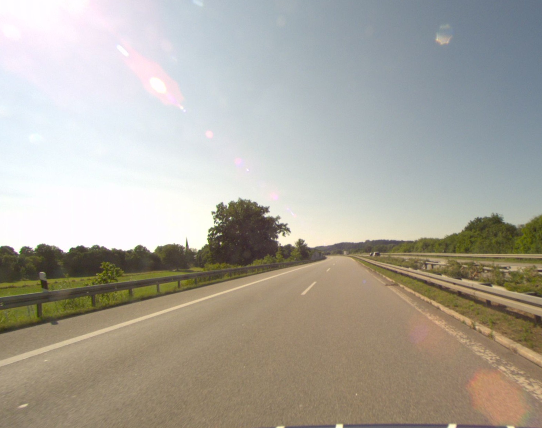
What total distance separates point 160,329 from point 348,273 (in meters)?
18.8

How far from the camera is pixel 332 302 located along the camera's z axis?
11043 mm

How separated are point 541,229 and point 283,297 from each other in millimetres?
29004

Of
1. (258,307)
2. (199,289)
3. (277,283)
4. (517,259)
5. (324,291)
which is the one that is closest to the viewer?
(258,307)

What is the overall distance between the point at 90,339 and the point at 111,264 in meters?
19.7

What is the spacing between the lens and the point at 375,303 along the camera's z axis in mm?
10025

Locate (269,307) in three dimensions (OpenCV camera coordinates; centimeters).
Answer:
(3, 302, 1077)

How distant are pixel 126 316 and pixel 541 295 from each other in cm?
1081

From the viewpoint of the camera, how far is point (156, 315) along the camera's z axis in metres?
10.4

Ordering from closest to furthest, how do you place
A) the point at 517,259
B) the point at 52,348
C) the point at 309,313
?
the point at 52,348 < the point at 309,313 < the point at 517,259

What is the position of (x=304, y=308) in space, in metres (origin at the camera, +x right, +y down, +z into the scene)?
(1.08, 2.93, 10.09)

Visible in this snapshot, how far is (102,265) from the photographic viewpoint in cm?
2577

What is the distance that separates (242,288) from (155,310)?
6280 mm

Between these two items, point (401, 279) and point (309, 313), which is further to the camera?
point (401, 279)

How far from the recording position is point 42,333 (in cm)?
889

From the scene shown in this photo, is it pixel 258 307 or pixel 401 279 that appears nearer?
pixel 258 307

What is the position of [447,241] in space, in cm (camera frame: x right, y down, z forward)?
(3327, 480, 5741)

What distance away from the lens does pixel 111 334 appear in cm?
847

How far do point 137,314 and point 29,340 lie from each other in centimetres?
305

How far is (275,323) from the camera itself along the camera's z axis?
8108mm

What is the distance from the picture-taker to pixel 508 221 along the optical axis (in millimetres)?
62234

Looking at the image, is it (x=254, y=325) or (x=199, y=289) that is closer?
(x=254, y=325)

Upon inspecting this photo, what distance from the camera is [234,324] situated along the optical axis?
838cm
